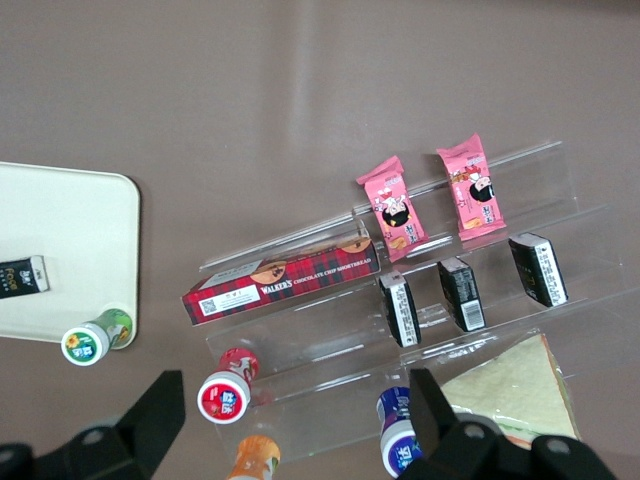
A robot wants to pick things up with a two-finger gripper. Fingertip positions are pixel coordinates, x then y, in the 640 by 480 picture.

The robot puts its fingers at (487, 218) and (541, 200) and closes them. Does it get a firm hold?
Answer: No

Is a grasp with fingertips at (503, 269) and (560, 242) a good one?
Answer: Yes

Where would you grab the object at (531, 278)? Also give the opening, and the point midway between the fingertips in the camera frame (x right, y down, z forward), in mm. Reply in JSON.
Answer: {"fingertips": [[503, 276], [567, 260]], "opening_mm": 74, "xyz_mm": [242, 32, 439]}

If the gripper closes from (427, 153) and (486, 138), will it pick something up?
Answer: No

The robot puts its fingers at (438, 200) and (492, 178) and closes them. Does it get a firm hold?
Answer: Yes

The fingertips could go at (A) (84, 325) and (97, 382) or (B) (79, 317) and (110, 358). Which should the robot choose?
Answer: B

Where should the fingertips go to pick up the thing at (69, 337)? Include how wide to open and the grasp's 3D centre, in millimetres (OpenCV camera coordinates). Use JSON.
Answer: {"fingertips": [[80, 315], [112, 358]], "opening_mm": 75, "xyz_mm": [-319, 135, 535]}

